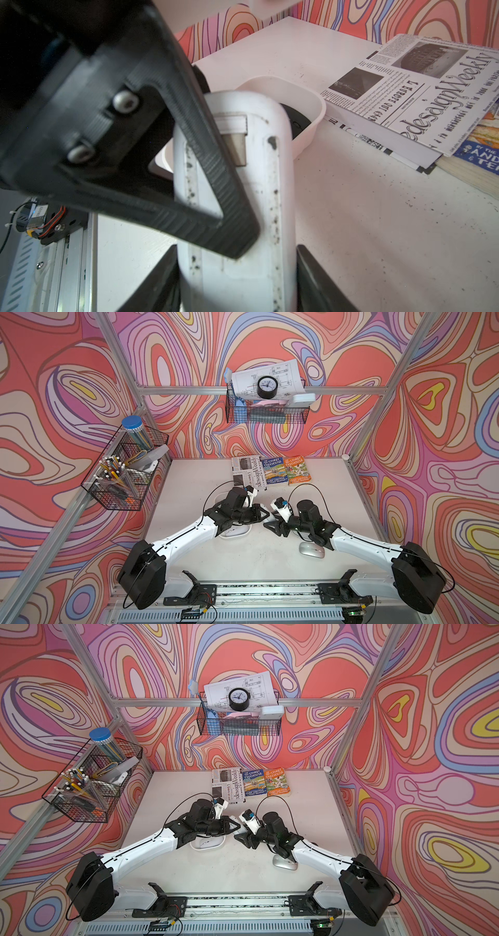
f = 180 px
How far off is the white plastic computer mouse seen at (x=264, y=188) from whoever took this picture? I'd say 7.1 cm.
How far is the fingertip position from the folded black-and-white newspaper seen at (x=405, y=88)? The folded black-and-white newspaper seen at (x=405, y=88) is 35.6 cm away.
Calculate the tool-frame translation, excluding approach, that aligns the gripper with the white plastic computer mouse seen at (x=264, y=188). Move the gripper 0.9 cm right and 4.5 cm up.
